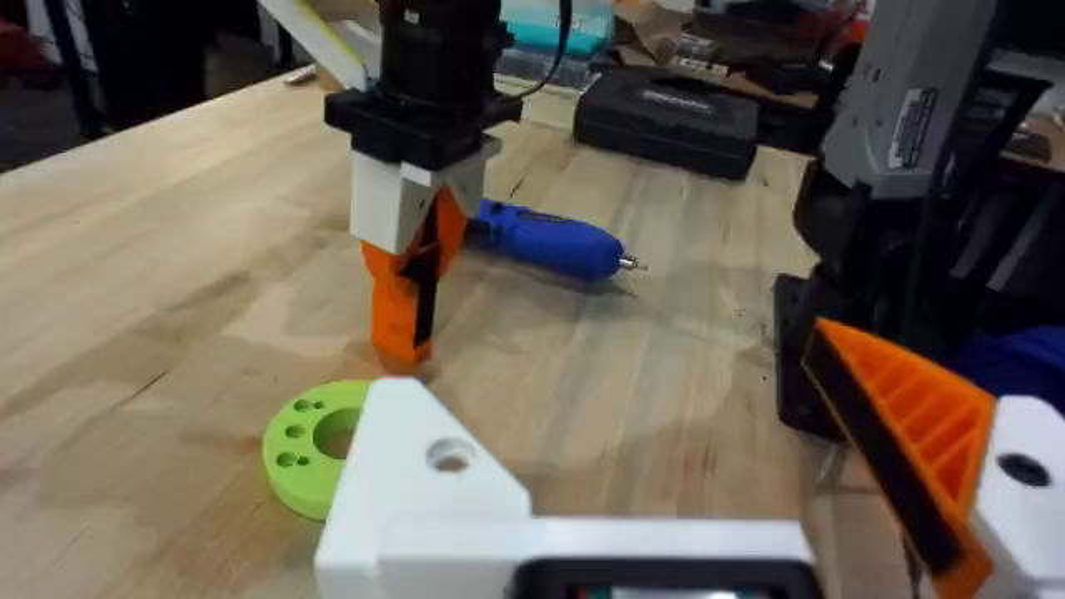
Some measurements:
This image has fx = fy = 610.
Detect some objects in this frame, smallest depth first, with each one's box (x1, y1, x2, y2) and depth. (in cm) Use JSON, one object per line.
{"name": "green round disc", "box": [261, 381, 369, 521], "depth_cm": 32.5}
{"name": "blue electric screwdriver", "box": [466, 200, 642, 281], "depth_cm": 51.0}
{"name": "black plastic case", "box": [574, 70, 759, 181], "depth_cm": 77.9}

